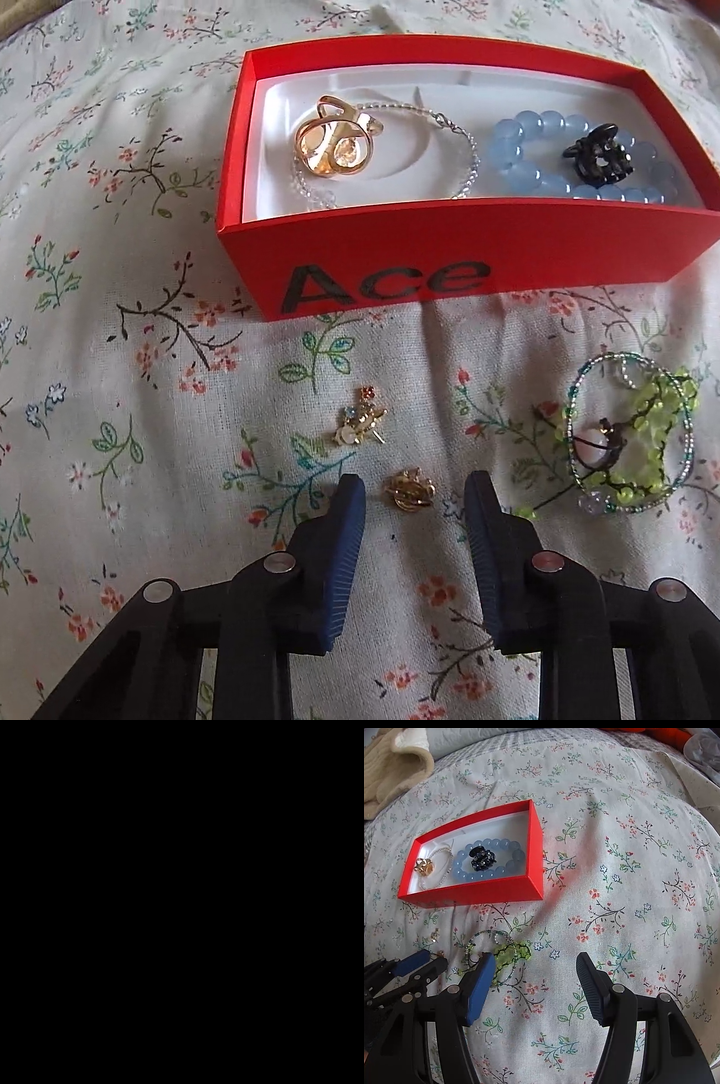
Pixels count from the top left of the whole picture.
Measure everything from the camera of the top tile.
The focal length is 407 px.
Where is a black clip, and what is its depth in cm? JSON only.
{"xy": [598, 155], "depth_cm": 12.0}
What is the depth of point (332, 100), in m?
0.10
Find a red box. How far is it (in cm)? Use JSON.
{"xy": [474, 265], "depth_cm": 12.9}
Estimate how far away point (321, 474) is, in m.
0.12
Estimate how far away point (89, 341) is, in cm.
11.9
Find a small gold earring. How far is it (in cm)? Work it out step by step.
Location: (410, 494)
Edges: (393, 499), (431, 481)
Size in the image = √((431 − 393)² + (499 − 481)²) = 42 px
Real size ≈ 1.4 cm
Depth = focal length × real size / size in the image = 407 × 1.4 / 42 = 13.6 cm
